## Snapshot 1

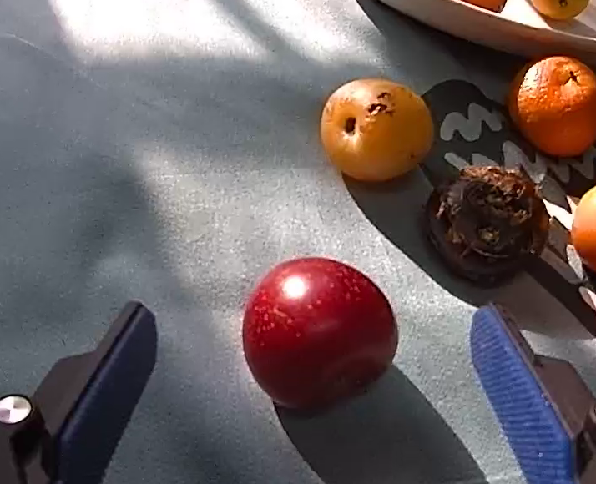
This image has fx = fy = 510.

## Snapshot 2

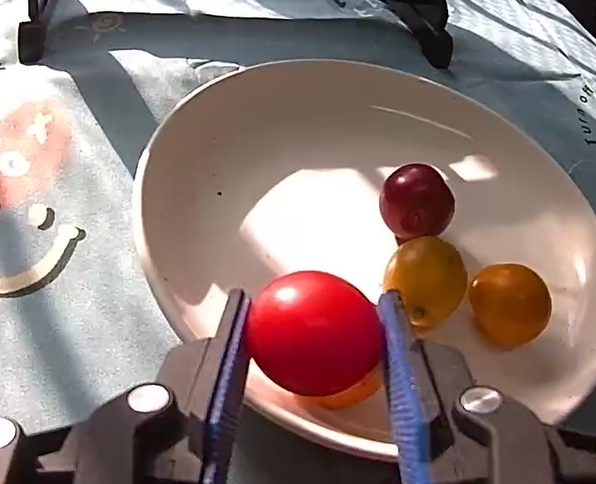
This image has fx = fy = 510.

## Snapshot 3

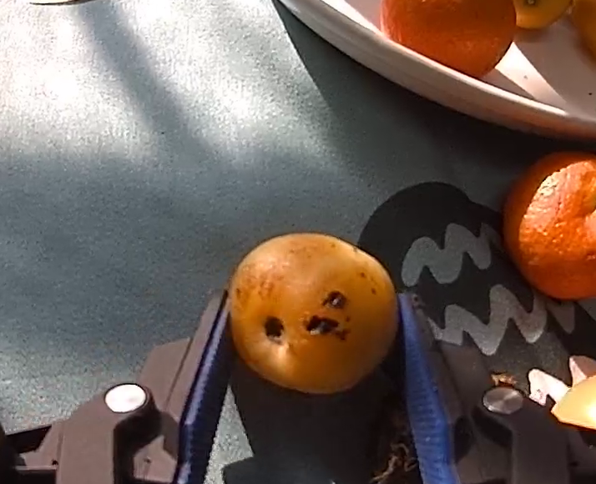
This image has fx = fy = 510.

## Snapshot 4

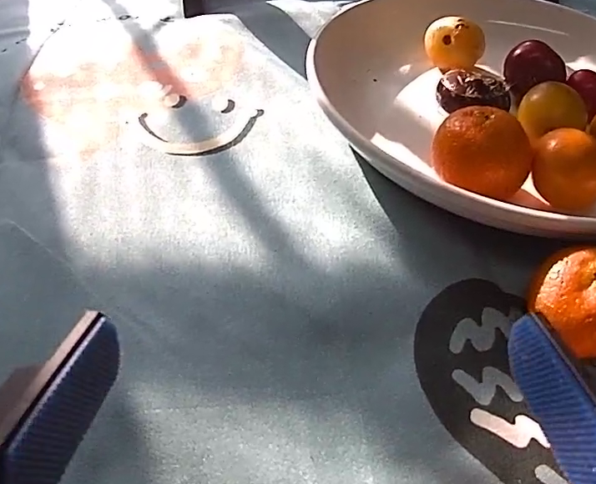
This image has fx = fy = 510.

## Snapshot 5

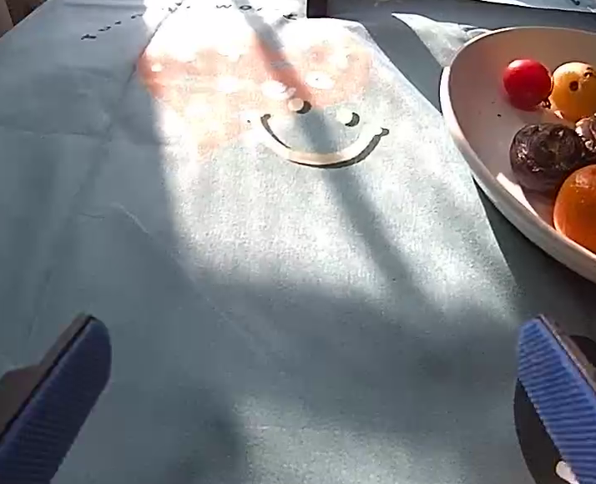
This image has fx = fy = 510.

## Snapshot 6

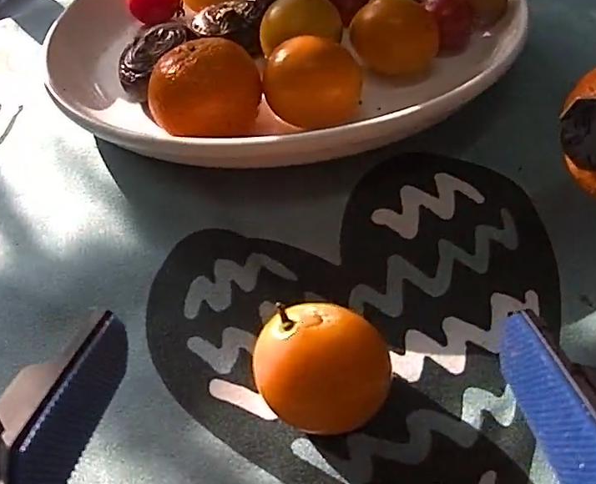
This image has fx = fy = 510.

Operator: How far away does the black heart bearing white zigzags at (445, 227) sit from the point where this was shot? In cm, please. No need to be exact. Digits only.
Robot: 18
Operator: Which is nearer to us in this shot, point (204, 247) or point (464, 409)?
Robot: point (464, 409)
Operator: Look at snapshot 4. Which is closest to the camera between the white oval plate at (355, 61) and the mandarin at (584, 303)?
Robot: mandarin
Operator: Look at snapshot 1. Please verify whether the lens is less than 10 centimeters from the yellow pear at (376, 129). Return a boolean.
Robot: false
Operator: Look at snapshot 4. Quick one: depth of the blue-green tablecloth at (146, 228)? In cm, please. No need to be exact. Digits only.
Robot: 23
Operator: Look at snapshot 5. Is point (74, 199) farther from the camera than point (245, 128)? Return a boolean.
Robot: false
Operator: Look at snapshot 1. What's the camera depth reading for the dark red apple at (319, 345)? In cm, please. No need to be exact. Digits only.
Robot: 12
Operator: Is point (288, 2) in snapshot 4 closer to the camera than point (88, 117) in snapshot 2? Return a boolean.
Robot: false
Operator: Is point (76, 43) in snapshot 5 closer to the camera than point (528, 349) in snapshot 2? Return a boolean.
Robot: false
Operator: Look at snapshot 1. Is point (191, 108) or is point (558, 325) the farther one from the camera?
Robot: point (191, 108)
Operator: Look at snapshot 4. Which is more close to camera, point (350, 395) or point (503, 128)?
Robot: point (350, 395)
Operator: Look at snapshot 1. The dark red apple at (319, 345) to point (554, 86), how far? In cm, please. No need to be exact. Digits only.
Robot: 15
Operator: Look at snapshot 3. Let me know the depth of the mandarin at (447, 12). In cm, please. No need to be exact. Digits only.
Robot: 14
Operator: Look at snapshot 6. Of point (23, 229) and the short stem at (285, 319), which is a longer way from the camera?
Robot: point (23, 229)
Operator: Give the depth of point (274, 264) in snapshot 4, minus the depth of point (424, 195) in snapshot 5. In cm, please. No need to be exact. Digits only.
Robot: -4
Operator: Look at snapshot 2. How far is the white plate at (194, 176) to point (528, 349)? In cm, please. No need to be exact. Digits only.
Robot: 19
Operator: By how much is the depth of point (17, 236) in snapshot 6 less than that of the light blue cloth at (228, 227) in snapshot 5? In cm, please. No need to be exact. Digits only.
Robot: 4
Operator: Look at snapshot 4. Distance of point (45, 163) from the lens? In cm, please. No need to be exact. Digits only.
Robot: 26
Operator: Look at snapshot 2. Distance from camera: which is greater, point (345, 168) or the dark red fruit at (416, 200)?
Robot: point (345, 168)
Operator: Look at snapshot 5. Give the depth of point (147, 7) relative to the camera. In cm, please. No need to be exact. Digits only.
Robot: 39
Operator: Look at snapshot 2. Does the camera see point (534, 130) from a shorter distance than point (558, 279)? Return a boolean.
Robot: false
